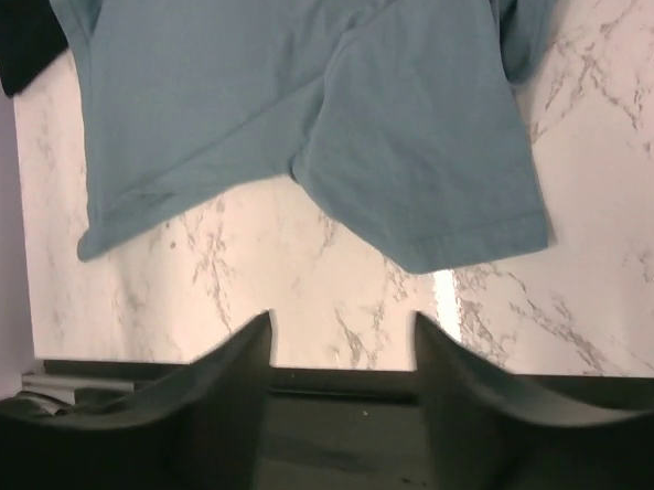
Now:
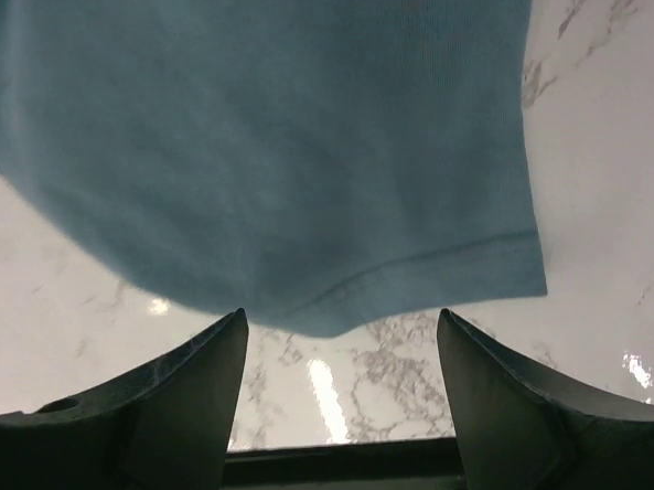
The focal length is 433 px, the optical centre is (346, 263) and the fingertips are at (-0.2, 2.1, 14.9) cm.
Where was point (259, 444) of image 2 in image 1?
[372, 365]
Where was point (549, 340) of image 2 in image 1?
[561, 290]
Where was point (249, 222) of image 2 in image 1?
[387, 193]
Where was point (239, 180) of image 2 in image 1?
[386, 175]
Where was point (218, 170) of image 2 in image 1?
[377, 169]
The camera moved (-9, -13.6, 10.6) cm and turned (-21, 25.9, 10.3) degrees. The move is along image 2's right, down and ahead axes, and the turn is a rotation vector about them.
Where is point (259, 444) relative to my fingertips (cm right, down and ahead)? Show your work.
In image 1: (372, 365)
Lens distortion: small
Corrected for the turn = (372, 365) rotated by (21, -25.9, -10.3) degrees = (172, 216)
Parallax in y = 216 − 444 = -228 px
Pixels from centre = 216 − 263 = -47 px
Depth = (focal length × move down − pixels from centre × move ahead) ÷ parallax = (433 × (-13.6) − (-47) × 10.6) ÷ (-228) = (-5888.8 − (-498.2)) ÷ (-228) = -5390.6 ÷ (-228) = 23.6 cm
Right of the camera = (x − centre x) × depth ÷ focal length = (259 − 346) × 23.6 ÷ 433 = -4.7 cm
Down from the camera = (y − centre y) × depth ÷ focal length = (444 − 263) × 23.6 ÷ 433 = 9.9 cm
Offset = (right, down, depth) − fingertips = (-4.7, 9.9, 23.6) − (-0.2, 2.1, 14.9) = (-4.5, 7.8, 8.7) cm
Between the fingers? no
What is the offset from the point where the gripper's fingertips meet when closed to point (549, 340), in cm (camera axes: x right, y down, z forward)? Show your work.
In image 1: (561, 290)
Lens distortion: small
Corrected for the turn = (561, 290) rotated by (21, -25.9, -10.3) degrees = (341, 111)
Parallax in y = 111 − 340 = -229 px
Pixels from centre = 111 − 263 = -152 px
Depth = (focal length × move down − pixels from centre × move ahead) ÷ parallax = (433 × (-13.6) − (-152) × 10.6) ÷ (-229) = (-5888.8 − (-1611.2)) ÷ (-229) = -4277.6 ÷ (-229) = 18.7 cm
Right of the camera = (x − centre x) × depth ÷ focal length = (549 − 346) × 18.7 ÷ 433 = 8.8 cm
Down from the camera = (y − centre y) × depth ÷ focal length = (340 − 263) × 18.7 ÷ 433 = 3.3 cm
Offset = (right, down, depth) − fingertips = (8.8, 3.3, 18.7) − (-0.2, 2.1, 14.9) = (9.0, 1.2, 3.8) cm
Between the fingers? no
